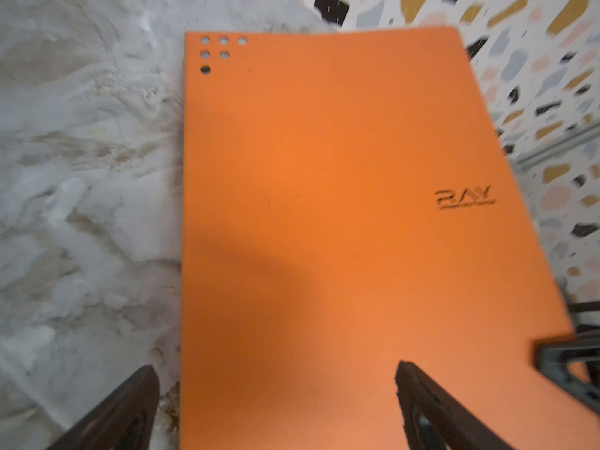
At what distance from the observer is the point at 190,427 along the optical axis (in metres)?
0.12

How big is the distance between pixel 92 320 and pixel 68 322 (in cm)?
1.0

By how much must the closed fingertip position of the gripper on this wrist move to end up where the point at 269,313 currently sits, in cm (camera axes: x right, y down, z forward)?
(-0.9, -0.7, 5.3)

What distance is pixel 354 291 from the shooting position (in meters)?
0.16

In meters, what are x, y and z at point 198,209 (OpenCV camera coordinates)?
(-0.065, -0.009, 0.156)

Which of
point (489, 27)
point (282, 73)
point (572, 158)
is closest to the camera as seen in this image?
point (282, 73)

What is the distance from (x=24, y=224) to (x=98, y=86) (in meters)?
0.10

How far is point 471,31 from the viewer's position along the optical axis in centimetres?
46.5

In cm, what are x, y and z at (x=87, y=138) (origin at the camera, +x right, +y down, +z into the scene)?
(-13.7, -5.2, 15.2)

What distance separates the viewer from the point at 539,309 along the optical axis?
0.565 feet

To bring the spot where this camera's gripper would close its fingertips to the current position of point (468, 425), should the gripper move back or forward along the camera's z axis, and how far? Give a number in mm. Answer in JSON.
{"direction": "back", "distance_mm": 26}

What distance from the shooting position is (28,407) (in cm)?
10.0

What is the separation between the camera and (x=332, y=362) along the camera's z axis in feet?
0.47

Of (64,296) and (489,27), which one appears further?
(489,27)

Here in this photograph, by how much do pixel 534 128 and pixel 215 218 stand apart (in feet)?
2.67

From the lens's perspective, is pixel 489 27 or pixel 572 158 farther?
pixel 572 158

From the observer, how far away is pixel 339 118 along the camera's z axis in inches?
7.68

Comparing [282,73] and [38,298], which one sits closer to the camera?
[38,298]

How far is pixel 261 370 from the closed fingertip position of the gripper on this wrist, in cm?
4.9

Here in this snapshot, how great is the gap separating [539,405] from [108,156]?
298 millimetres

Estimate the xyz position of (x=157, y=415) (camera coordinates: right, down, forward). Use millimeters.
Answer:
(-78, 97, 126)

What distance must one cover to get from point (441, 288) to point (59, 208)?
0.765 feet

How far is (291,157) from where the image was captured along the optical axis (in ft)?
0.59

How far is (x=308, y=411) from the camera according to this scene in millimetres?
132

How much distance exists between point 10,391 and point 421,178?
0.25 meters

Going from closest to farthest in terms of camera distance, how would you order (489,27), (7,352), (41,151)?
(7,352) < (41,151) < (489,27)

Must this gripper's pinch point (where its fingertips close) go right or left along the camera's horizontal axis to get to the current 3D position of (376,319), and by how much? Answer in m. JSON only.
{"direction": "right", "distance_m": 0.055}
